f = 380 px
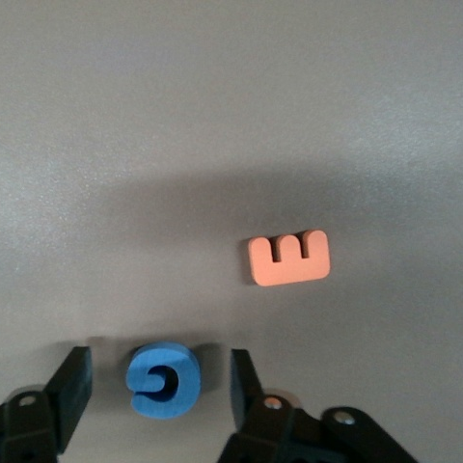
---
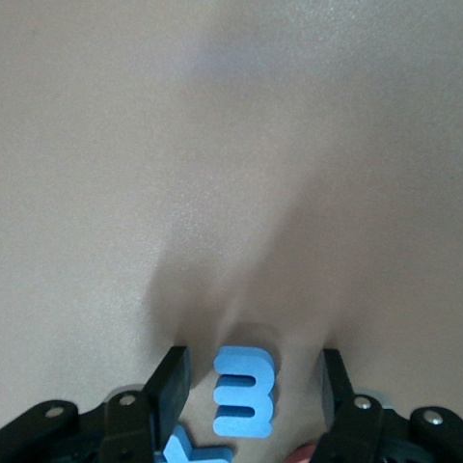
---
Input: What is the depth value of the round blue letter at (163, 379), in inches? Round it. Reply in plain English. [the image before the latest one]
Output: Maybe 6 in.
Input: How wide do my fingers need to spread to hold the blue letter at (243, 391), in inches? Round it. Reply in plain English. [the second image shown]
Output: 1 in
